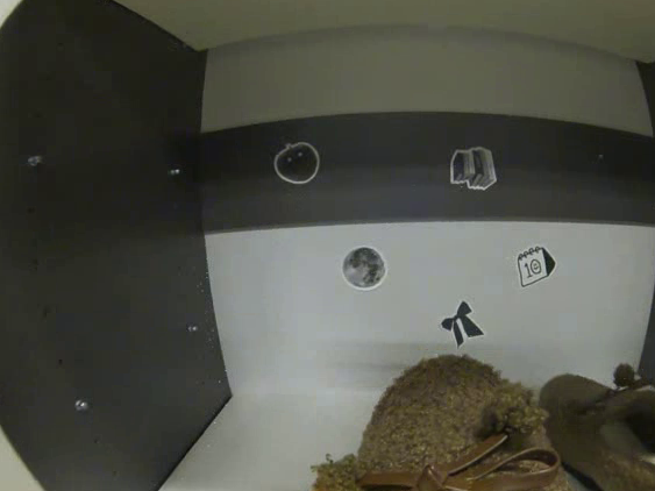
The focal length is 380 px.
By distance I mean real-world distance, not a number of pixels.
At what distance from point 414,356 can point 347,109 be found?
0.289m

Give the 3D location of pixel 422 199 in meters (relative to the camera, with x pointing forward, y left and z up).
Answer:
(0.343, -0.089, 0.051)

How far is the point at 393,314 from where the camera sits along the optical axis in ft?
1.166

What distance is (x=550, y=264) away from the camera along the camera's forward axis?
33.1 centimetres

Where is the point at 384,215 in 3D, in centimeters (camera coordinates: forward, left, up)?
(34.8, -5.3, 3.3)

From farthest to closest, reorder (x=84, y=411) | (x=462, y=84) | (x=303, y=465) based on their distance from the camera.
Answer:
(x=462, y=84)
(x=303, y=465)
(x=84, y=411)

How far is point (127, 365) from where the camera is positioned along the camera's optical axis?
9.01 inches

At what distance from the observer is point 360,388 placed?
36.5 centimetres

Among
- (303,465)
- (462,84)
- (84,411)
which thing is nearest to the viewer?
(84,411)

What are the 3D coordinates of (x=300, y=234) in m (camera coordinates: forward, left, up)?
(0.359, 0.026, 0.013)

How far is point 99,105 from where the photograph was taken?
0.209 meters

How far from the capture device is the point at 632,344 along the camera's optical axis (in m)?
0.320

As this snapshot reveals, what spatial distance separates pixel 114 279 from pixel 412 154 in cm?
28.0

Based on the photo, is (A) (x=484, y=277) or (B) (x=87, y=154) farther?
(A) (x=484, y=277)

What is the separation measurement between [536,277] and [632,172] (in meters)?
0.188

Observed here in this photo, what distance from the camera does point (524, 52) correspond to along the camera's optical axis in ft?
1.032

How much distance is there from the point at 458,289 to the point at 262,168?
235mm

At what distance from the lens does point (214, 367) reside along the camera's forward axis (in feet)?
1.191

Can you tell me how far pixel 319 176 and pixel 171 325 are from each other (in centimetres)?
20.4

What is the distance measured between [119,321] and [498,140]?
37.3 centimetres

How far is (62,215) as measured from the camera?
0.183 m

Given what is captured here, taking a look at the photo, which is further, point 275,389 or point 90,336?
point 275,389

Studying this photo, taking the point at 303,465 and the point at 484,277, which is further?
the point at 484,277
